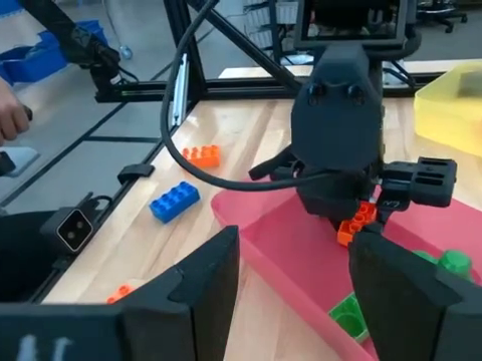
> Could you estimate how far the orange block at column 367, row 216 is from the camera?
The distance from the camera to the orange block at column 367, row 216 is 34.3 cm.
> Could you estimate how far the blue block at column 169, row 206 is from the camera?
The distance from the camera to the blue block at column 169, row 206 is 44.9 cm.
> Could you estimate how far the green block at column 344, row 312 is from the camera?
The distance from the camera to the green block at column 344, row 312 is 28.1 cm.
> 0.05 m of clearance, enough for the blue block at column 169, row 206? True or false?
True
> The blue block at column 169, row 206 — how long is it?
In real life, the blue block at column 169, row 206 is about 6.6 cm long.
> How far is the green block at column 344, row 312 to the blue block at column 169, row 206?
Between the green block at column 344, row 312 and the blue block at column 169, row 206, the distance is 27.3 cm.
